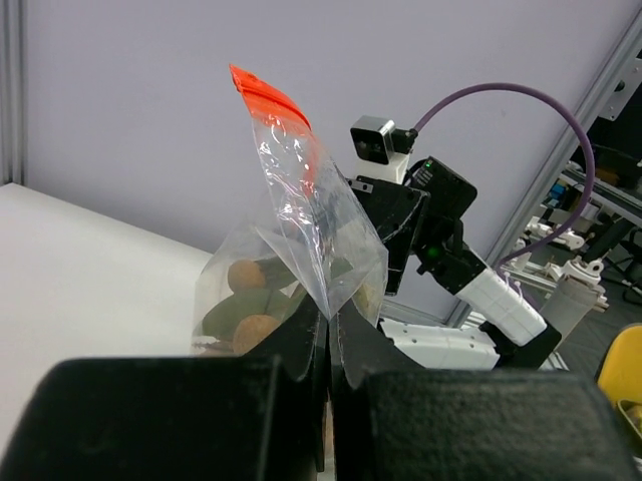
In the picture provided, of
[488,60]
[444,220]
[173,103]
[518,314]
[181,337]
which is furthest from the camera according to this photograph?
[173,103]

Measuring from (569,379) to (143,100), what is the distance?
85.5 cm

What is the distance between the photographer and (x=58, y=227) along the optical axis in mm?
737

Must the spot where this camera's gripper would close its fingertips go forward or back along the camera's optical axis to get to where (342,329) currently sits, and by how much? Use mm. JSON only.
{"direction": "back", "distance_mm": 53}

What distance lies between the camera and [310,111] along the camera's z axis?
73.1 centimetres

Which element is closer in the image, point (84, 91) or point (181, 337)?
point (181, 337)

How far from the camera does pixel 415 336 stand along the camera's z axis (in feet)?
1.854

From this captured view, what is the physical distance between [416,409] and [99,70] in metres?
0.891

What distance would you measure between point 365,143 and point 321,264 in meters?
0.294

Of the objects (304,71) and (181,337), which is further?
(304,71)

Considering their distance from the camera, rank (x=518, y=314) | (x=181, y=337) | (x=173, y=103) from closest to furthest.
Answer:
(x=518, y=314)
(x=181, y=337)
(x=173, y=103)

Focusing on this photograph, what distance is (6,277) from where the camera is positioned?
597mm

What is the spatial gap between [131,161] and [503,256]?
2.622ft

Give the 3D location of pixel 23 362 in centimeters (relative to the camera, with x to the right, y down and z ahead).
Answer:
(-38.3, 15.4, 49.1)

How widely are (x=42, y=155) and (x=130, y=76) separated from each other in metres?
0.282

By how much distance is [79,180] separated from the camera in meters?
0.837

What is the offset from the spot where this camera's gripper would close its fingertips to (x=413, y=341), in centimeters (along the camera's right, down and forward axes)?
(12.4, 12.3, 40.7)

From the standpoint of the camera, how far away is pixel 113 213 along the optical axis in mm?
860

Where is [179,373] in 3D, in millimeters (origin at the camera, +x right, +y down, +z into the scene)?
(-13, 11, 34)

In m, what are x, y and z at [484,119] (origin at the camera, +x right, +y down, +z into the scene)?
(0.290, -0.223, 0.715)

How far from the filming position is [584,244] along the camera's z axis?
132.1 cm

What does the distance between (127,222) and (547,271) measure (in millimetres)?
1318

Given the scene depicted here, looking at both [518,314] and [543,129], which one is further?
[543,129]

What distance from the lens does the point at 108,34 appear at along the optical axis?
27.67 inches

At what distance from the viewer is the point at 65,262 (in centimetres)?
66.7

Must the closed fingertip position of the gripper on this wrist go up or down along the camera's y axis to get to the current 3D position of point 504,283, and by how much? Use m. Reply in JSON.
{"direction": "down", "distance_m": 0.037}

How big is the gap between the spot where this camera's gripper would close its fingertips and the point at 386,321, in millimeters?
450
